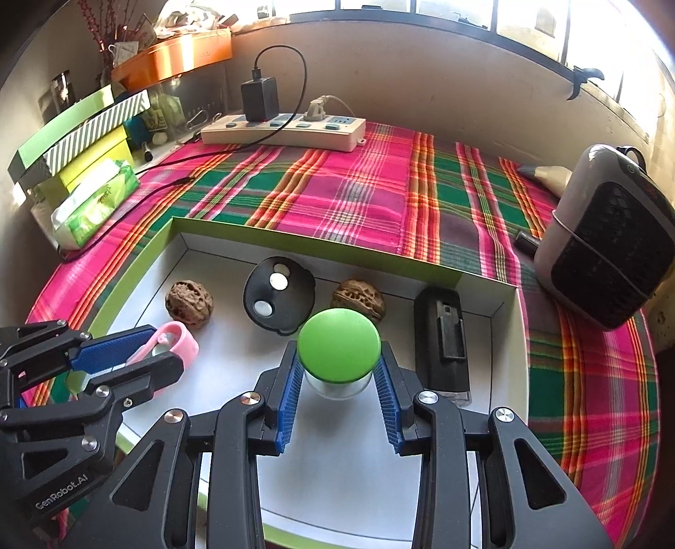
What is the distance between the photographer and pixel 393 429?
0.239ft

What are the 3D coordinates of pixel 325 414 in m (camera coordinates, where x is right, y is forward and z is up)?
(-0.005, 0.120, -0.066)

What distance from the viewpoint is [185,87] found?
1.074ft

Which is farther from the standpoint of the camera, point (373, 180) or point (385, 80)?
point (385, 80)

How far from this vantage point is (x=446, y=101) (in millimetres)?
344

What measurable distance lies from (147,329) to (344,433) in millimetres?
122

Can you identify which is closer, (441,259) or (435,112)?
(441,259)

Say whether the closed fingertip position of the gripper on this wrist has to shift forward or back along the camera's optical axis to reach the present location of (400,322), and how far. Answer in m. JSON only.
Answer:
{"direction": "forward", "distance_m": 0.021}

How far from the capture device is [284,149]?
29.9 centimetres

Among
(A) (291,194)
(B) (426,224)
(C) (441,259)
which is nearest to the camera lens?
(C) (441,259)

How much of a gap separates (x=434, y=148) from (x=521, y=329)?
0.999ft

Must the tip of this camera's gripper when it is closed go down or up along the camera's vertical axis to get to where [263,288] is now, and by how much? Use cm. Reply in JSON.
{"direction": "up", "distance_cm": 3.4}

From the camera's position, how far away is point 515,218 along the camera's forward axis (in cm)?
22.5

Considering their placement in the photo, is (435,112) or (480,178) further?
(435,112)

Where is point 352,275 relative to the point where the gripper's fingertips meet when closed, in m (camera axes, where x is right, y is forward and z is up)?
(0.009, 0.028, 0.041)

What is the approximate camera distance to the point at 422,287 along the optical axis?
146 millimetres

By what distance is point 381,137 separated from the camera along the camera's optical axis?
0.330m

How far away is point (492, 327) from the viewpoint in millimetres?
143

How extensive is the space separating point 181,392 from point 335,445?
0.301 ft

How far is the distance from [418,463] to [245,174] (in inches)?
11.92

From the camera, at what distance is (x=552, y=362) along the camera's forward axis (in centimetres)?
12.9

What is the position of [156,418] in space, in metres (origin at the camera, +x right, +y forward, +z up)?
(-0.105, 0.111, -0.080)

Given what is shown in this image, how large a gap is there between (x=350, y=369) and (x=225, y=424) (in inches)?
1.97

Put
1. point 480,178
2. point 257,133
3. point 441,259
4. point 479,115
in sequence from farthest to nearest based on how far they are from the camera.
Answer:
point 479,115
point 257,133
point 480,178
point 441,259

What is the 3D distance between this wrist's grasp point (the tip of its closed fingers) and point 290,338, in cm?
3.2

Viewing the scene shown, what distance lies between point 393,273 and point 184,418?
0.410 ft

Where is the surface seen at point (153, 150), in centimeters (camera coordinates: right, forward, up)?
(-35.7, 36.7, 25.9)
